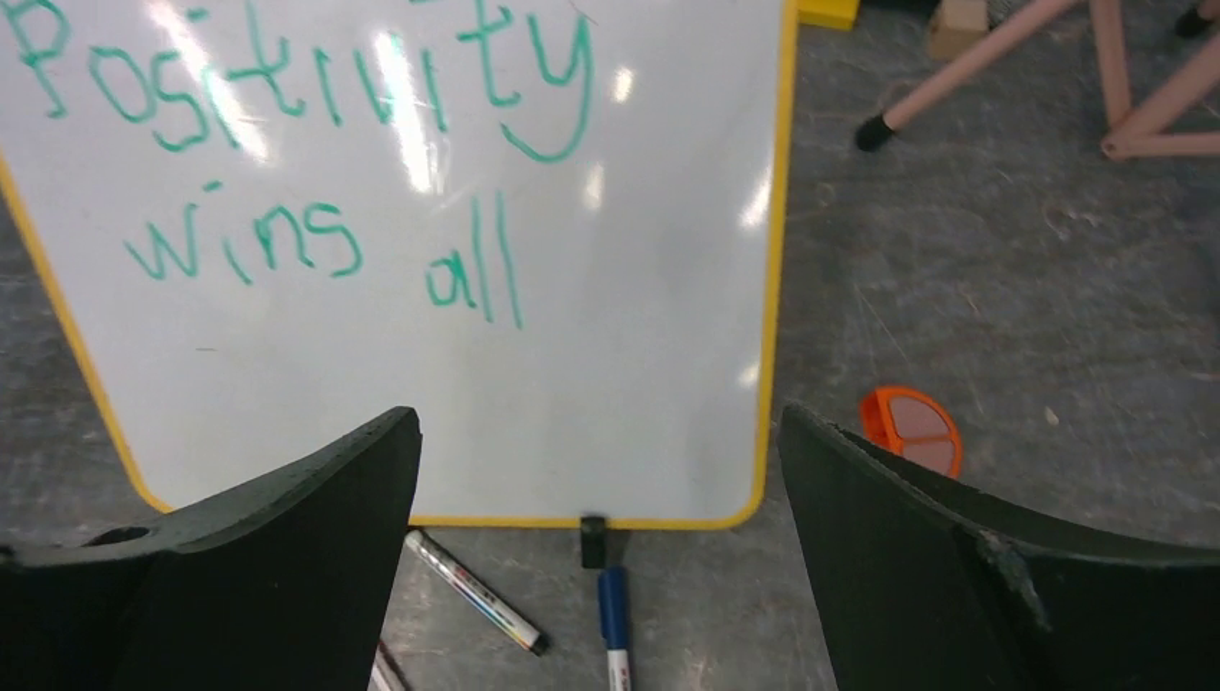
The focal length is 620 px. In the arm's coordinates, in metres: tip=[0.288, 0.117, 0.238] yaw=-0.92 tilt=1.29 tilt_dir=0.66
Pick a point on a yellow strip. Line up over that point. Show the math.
Yellow strip: at (629, 524)
Spot straight below the gripper: (625, 527)
Error right in the picture ≈ 0.002 m
Error up in the picture ≈ 0.001 m
Picture right, in the arm's axes = (cos(yaw), sin(yaw)) = (cos(-0.92), sin(-0.92)) = (0.606, -0.796)
Picture up, in the arm's axes = (-sin(yaw), cos(yaw)) = (0.796, 0.606)
Move = error right * picture right + error up * picture up = 0.002 * (0.606, -0.796) + 0.001 * (0.796, 0.606) = (0.002, -0.001) m
Target = tip + move = (0.288, 0.117) + (0.002, -0.001) = (0.290, 0.116) m
Length of the move = sqrt(0.002^2 + (-0.001)^2) = 0.002 m
Lined up before the move (within 0.02 m)? 0.002 < 0.02, so yes
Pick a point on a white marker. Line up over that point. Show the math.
White marker: at (531, 639)
Spot straight below the gripper: (625, 527)
Error right in the picture ≈ -0.052 m
Error up in the picture ≈ -0.056 m
Picture right, in the arm's axes = (cos(yaw), sin(yaw)) = (cos(-0.92), sin(-0.92)) = (0.606, -0.796)
Picture up, in the arm's axes = (-sin(yaw), cos(yaw)) = (0.796, 0.606)
Move = error right * picture right + error up * picture up = -0.052 * (0.606, -0.796) + (-0.056) * (0.796, 0.606) = (-0.076, 0.007) m
Target = tip + move = (0.288, 0.117) + (-0.076, 0.007) = (0.212, 0.124) m
Length of the move = sqrt((-0.076)^2 + 0.007^2) = 0.076 m
Lined up before the move (within 0.02 m)? 0.076 >= 0.02, so no
